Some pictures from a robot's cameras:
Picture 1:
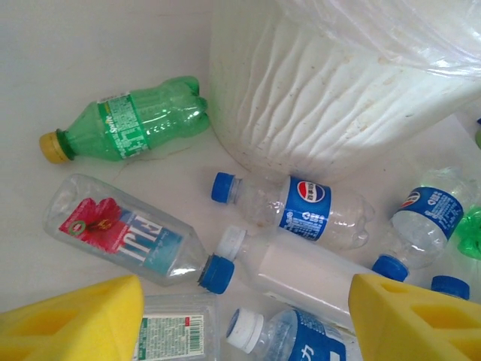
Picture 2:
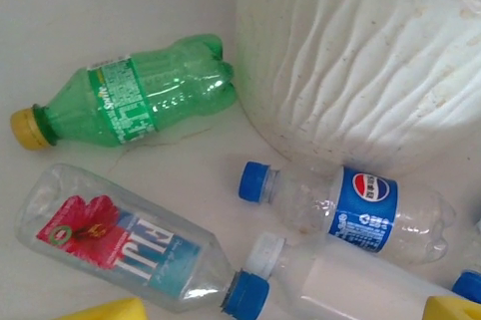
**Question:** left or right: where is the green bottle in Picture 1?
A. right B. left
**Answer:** B

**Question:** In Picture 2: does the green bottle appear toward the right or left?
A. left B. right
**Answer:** A

